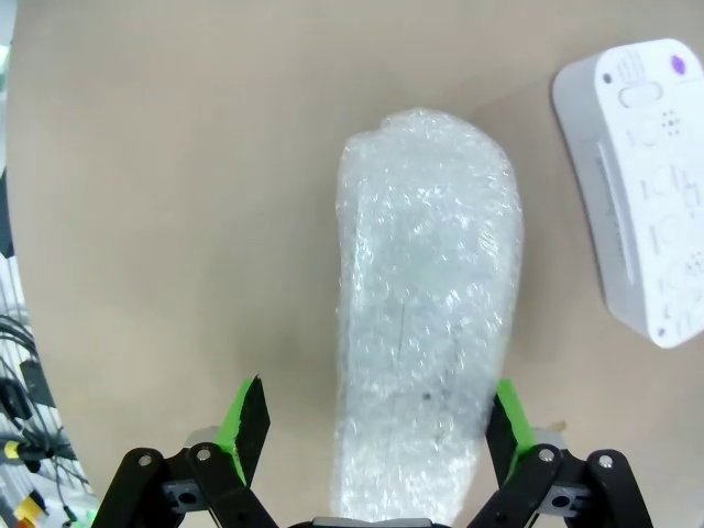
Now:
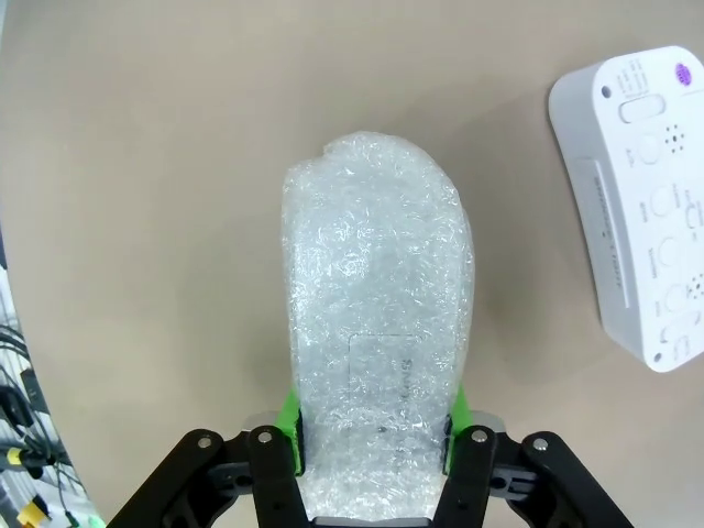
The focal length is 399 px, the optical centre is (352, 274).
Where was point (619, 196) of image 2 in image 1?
[621, 174]
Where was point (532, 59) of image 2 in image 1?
[538, 51]
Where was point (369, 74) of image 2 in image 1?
[384, 61]
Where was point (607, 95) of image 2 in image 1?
[608, 81]
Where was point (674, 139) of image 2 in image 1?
[670, 123]
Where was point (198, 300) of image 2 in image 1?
[212, 279]
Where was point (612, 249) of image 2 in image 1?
[615, 227]
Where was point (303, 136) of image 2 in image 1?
[320, 119]
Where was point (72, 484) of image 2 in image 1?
[69, 478]
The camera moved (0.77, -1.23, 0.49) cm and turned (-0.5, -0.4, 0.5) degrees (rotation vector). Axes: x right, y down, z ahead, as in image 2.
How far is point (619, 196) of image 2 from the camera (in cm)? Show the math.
Same point in image 1: (621, 174)
Lens distortion: too large to triangulate
Estimated depth ~ 12.0 cm
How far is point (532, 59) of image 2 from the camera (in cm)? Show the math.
Same point in image 1: (538, 51)
Lens distortion: too large to triangulate
Estimated depth ~ 15.0 cm
